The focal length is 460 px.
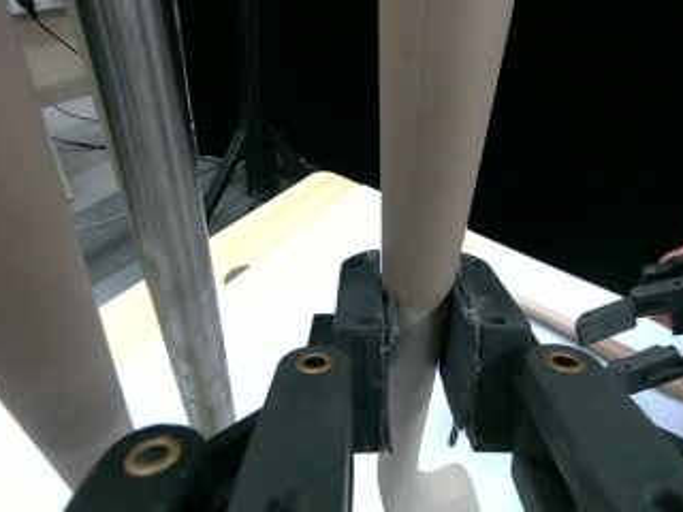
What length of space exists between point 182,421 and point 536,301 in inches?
14.31

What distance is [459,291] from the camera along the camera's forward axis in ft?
0.299

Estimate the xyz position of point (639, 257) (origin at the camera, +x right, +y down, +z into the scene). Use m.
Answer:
(0.747, 0.003, 1.106)

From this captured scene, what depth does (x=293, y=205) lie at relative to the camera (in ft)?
2.056

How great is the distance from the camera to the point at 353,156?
1483 mm

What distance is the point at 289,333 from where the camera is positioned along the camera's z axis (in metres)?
0.441

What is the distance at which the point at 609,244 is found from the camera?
3.704 ft

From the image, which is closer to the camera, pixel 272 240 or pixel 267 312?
pixel 267 312

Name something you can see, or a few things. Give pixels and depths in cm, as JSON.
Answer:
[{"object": "slotted spatula", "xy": [423, 214], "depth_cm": 7.7}]

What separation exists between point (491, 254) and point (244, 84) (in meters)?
1.125

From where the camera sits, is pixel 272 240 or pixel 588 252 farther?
pixel 588 252

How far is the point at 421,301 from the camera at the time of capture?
9.0 centimetres

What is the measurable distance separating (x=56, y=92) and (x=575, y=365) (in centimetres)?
173.7

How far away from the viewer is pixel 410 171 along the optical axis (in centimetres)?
7.3

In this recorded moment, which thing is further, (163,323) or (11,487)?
(11,487)

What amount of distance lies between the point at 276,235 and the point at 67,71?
1.257m

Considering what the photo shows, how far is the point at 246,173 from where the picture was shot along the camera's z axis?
164.9 centimetres

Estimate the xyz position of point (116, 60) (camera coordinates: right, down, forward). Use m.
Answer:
(-0.042, -0.037, 0.089)
